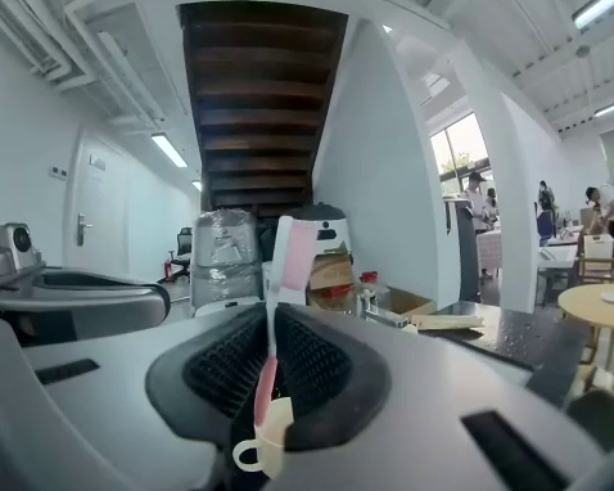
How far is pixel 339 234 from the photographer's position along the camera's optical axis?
5.093ft

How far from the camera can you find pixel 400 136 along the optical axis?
1.04 metres

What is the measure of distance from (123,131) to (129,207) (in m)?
1.11

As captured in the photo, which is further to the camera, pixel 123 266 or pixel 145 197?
pixel 145 197

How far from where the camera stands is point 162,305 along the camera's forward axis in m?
0.10

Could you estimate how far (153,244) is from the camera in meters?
2.83

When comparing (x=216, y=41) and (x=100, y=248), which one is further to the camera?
(x=100, y=248)

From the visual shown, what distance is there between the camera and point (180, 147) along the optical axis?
100.16 inches

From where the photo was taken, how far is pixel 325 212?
154.5 cm

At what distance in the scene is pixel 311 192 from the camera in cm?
259.2

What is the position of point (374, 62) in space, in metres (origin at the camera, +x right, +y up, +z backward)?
(0.556, 1.286, -1.026)

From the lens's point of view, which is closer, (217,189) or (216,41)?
(216,41)

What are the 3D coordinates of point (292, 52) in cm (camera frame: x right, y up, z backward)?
(-5.7, 160.2, -114.4)

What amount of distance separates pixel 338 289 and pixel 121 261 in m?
2.78

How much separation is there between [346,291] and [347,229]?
1.850 feet

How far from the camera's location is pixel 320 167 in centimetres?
221.8

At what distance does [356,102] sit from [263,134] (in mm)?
995
